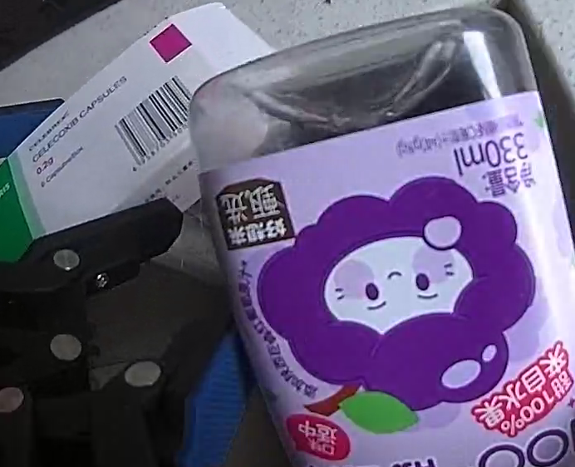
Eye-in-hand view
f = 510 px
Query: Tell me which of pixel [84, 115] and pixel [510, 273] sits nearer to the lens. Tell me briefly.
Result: Pixel [510, 273] is in front.
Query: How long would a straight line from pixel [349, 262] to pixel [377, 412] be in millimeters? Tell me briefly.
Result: The distance is about 26 mm.
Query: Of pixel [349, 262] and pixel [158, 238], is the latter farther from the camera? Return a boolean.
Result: true
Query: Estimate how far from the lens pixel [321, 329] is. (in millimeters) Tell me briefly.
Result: I'd say 82 mm.
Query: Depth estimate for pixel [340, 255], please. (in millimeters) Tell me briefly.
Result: It's 79 mm away.
